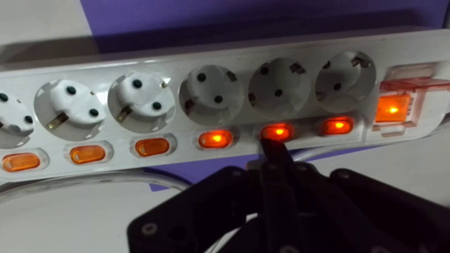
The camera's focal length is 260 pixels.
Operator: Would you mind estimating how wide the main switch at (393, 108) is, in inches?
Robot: 0.9 in
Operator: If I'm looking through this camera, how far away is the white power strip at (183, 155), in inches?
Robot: 6.9 in
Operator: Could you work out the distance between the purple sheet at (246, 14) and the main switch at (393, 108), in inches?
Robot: 4.7 in
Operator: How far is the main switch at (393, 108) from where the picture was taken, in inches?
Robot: 6.9 in
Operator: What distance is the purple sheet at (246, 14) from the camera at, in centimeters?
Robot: 17.5 cm
